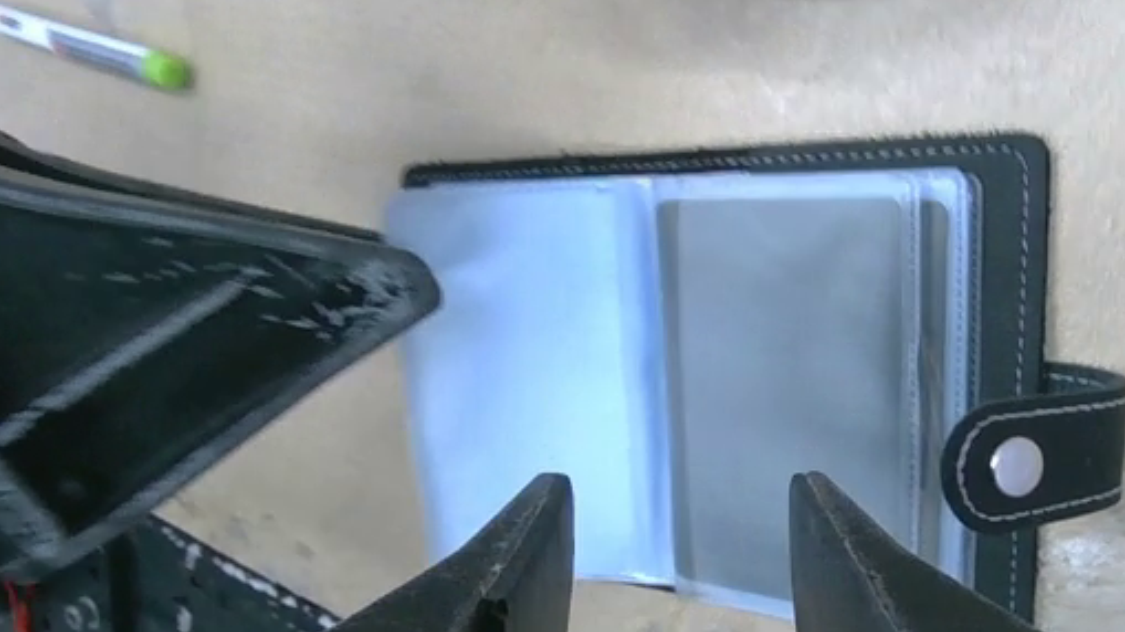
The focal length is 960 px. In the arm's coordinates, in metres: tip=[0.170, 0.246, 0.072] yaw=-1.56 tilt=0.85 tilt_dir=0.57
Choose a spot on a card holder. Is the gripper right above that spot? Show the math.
Card holder: pixel (732, 317)
Where the gripper would land: (822, 422)
Gap right in the image ≈ -0.021 m
Gap up in the image ≈ 0.020 m
Image right, in the arm's axes = (cos(yaw), sin(yaw)) = (cos(-1.56), sin(-1.56)) = (0.011, -1.000)
Image up, in the arm's axes = (-sin(yaw), cos(yaw)) = (1.000, 0.011)
Move = gap right * image right + gap up * image up = -0.021 * (0.011, -1.000) + 0.020 * (1.000, 0.011) = (0.020, 0.021) m
Target = tip + move = (0.170, 0.246) + (0.020, 0.021) = (0.190, 0.267) m
Length of the move = sqrt(0.020^2 + 0.021^2) = 0.029 m
Lined up (within 0.02 m)? 0.029 >= 0.02, so no
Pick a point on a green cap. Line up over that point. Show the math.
Green cap: pixel (160, 69)
Where the gripper would land: (822, 422)
Gap right in the image ≈ -0.210 m
Gap up in the image ≈ 0.082 m
Image right, in the arm's axes = (cos(yaw), sin(yaw)) = (cos(-1.56), sin(-1.56)) = (0.011, -1.000)
Image up, in the arm's axes = (-sin(yaw), cos(yaw)) = (1.000, 0.011)
Move = gap right * image right + gap up * image up = -0.210 * (0.011, -1.000) + 0.082 * (1.000, 0.011) = (0.080, 0.211) m
Target = tip + move = (0.170, 0.246) + (0.080, 0.211) = (0.250, 0.457) m
Length of the move = sqrt(0.080^2 + 0.211^2) = 0.226 m
Already lined up (within 0.02 m)? 0.226 >= 0.02, so no
